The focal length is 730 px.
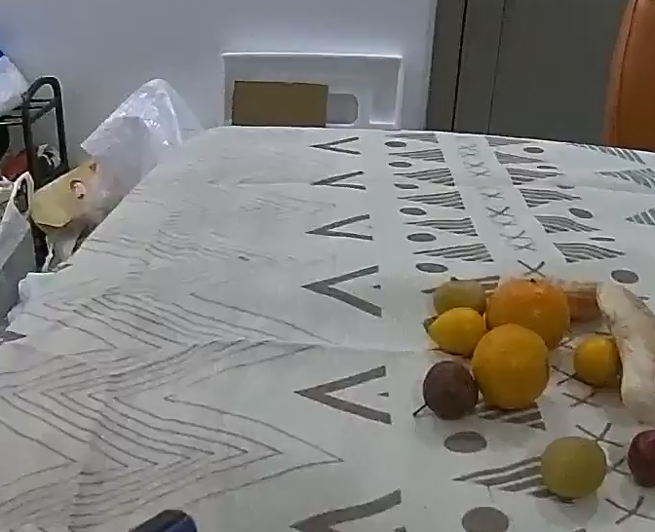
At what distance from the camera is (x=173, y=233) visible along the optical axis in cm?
46.9

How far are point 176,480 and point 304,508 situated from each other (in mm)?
53

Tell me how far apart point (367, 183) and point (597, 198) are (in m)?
0.176

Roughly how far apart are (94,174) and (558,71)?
119.8cm

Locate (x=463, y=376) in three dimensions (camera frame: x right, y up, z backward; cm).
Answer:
(5.9, -4.8, -30.9)

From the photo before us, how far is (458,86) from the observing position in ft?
5.881

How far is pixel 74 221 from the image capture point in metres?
1.735

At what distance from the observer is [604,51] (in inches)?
67.26

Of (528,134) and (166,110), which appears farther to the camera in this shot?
(528,134)

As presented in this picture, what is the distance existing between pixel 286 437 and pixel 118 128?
1.512m

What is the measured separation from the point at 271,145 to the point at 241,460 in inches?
15.03

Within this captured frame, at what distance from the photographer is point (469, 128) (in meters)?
1.837

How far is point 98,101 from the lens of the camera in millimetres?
1869

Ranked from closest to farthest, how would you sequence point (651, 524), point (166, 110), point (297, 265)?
1. point (651, 524)
2. point (297, 265)
3. point (166, 110)

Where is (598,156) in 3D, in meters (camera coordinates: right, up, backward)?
(0.242, 0.104, -0.622)

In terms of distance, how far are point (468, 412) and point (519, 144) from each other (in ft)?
1.268

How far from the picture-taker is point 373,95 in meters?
1.800

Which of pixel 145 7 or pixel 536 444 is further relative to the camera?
pixel 145 7

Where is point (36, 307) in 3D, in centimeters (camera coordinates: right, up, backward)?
(-16.6, -2.0, -39.0)

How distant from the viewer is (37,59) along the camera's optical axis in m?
1.821

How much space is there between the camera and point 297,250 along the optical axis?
0.445 metres

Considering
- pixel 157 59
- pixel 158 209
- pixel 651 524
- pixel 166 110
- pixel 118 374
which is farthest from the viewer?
pixel 157 59

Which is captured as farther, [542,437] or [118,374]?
[118,374]
